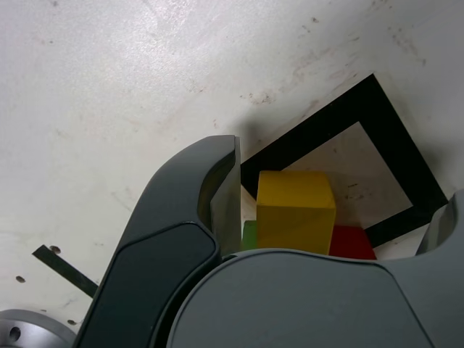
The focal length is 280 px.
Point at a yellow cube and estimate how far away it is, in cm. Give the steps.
Pixel: (295, 209)
Opposite edges: (257, 208), (335, 214)
Apparent size = √((335 − 257)² + (214 − 208)²) = 78 px
True size ≈ 3.8 cm
Depth = focal length × true size / apparent size = 280 × 3.8 / 78 = 13.6 cm
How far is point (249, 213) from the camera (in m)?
0.20
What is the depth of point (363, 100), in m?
0.15
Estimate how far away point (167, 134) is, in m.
0.18
